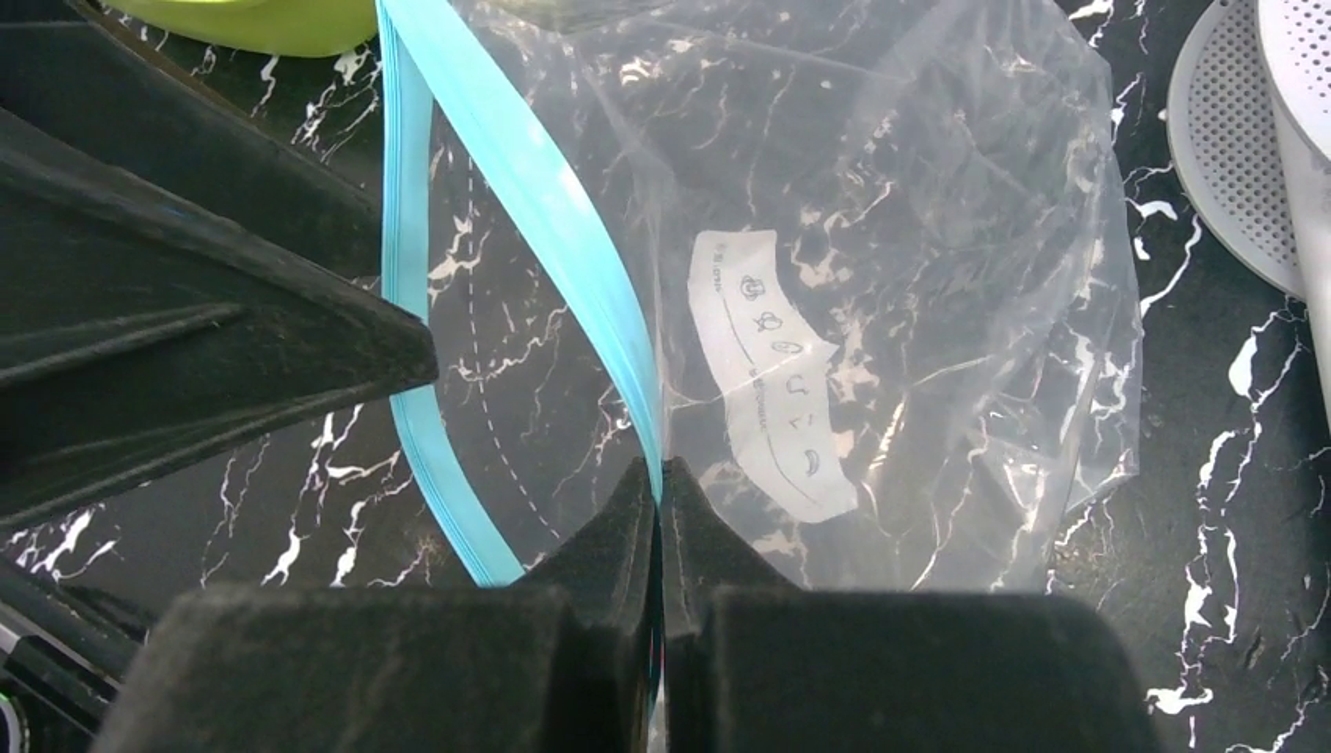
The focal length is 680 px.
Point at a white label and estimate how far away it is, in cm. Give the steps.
Position in the image: (765, 352)
Edges: (735, 233), (820, 522)
Size in the image = √((820 - 735)² + (522 - 233)²) = 301 px
True size ≈ 14.5 cm
Depth = focal length × true size / size in the image = 680 × 14.5 / 301 = 32.8 cm
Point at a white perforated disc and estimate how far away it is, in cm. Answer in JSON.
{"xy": [1221, 126], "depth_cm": 30.2}
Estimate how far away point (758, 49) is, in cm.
35.9
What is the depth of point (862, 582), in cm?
29.5
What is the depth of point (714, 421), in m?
0.323
